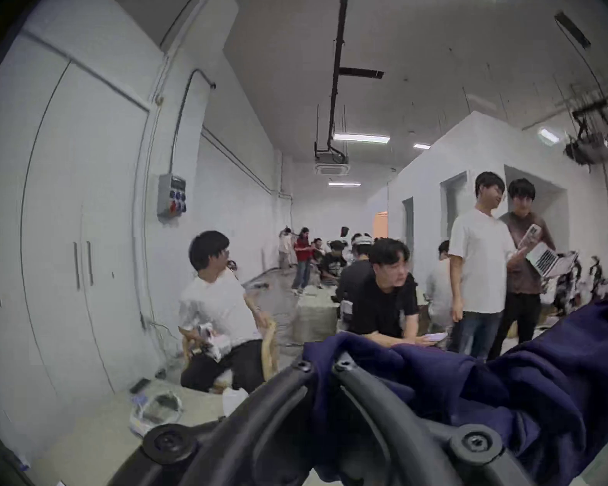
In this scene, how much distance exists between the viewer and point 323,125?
278.32 inches

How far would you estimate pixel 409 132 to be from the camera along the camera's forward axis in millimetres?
6904

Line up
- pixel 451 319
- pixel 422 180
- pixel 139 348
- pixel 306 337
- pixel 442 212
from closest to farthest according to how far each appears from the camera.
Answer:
pixel 139 348 < pixel 451 319 < pixel 306 337 < pixel 442 212 < pixel 422 180

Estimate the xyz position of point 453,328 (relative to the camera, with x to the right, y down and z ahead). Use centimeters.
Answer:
(101.6, 57.3, 117.9)

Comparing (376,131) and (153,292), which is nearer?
(153,292)

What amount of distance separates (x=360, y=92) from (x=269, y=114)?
2963 mm

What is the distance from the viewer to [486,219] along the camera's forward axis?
110.4cm

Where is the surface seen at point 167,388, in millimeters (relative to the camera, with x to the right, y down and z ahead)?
(-762, 756, 865)

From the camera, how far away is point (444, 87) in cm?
407.9

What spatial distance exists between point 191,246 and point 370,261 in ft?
3.397

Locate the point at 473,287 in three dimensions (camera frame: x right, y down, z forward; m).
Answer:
(1.060, 0.260, 1.086)

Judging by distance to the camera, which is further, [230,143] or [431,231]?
[230,143]

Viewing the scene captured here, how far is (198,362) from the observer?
1082 millimetres

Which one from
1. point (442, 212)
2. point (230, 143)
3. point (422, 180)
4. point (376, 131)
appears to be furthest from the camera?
point (376, 131)

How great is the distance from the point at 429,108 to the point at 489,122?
4.279 m

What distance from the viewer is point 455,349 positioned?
1143mm

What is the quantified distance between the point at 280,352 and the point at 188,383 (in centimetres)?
152.5

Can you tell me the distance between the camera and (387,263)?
1076mm

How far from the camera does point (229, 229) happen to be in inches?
201.16

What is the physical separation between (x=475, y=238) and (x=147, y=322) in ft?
8.349

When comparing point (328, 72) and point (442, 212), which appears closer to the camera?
point (442, 212)

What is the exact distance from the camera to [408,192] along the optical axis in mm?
4815

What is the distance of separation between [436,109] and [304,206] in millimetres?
6015
